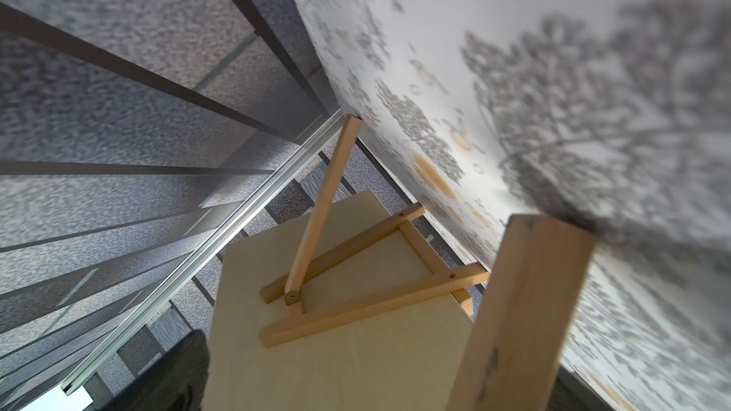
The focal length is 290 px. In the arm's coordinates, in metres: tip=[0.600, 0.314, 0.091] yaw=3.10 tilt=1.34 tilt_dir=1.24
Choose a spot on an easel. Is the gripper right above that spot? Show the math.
Easel: at (512, 355)
Spot straight below the gripper: (527, 198)
Error right in the picture ≈ 0.014 m, ignoring height (the point only appears left of the landing spot because of the viewpoint)
Error up in the picture ≈ 0.023 m, ignoring height (the point only appears below the landing spot because of the viewpoint)
Picture right, in the arm's axes = (cos(yaw), sin(yaw)) = (cos(3.10), sin(3.10)) = (-0.999, 0.042)
Picture up, in the arm's axes = (-sin(yaw), cos(yaw)) = (-0.042, -0.999)
Move = error right · picture right + error up · picture up = 0.014 · (-0.999, 0.042) + 0.023 · (-0.042, -0.999) = (-0.015, -0.022) m
New position = tip + move = (0.600, 0.314) + (-0.015, -0.022) = (0.585, 0.292) m
Distance to move = √((-0.015)² + (-0.022)²) = 0.027 m
Lined up (within 0.02 m)? 0.027 ≥ 0.02, so no
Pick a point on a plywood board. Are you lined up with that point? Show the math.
Plywood board: at (363, 378)
Spot straight below the gripper: (527, 198)
Error right in the picture ≈ 0.120 m, ignoring height (the point only appears left of the landing spot because of the viewpoint)
Error up in the picture ≈ -0.179 m
Picture right, in the arm's axes = (cos(yaw), sin(yaw)) = (cos(3.10), sin(3.10)) = (-0.999, 0.042)
Picture up, in the arm's axes = (-sin(yaw), cos(yaw)) = (-0.042, -0.999)
Move = error right · picture right + error up · picture up = 0.120 · (-0.999, 0.042) + (-0.179) · (-0.042, -0.999) = (-0.112, 0.184) m
New position = tip + move = (0.600, 0.314) + (-0.112, 0.184) = (0.488, 0.498) m
Distance to move = √((-0.112)² + 0.184²) = 0.215 m
Lined up (within 0.02 m)? 0.215 ≥ 0.02, so no
